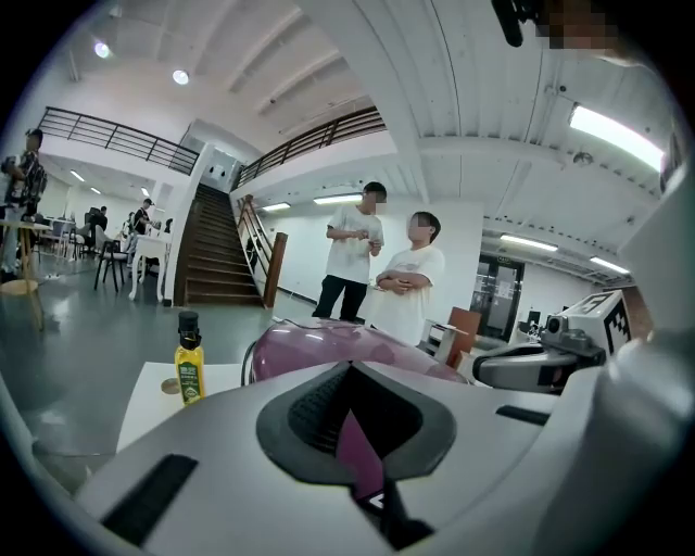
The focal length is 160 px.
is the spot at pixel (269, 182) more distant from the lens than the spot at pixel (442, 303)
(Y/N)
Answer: Y.
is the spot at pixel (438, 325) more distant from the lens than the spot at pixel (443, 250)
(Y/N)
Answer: N.
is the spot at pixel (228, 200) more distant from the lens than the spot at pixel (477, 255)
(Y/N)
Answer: Y.
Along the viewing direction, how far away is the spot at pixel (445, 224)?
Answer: Approx. 2.44 m.
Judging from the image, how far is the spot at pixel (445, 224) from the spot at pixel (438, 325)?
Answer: Approx. 1.67 m.
